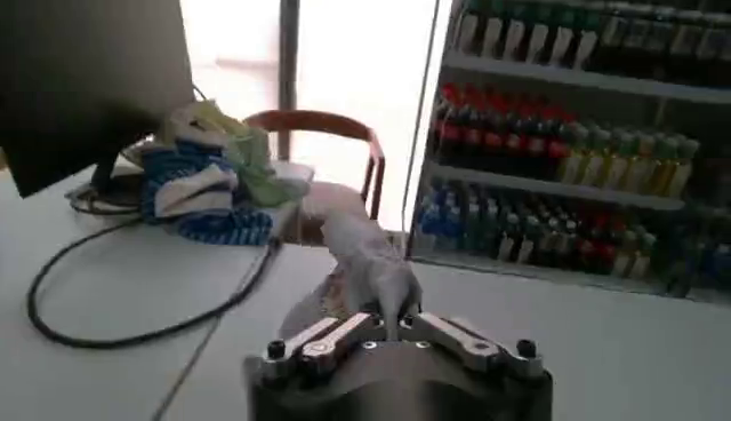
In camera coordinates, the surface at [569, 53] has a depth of 1.166 m.
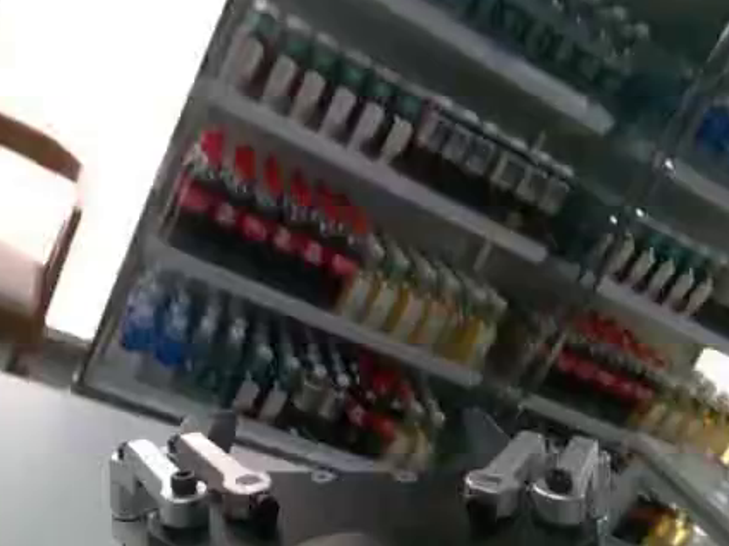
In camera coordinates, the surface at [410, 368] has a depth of 1.618 m.
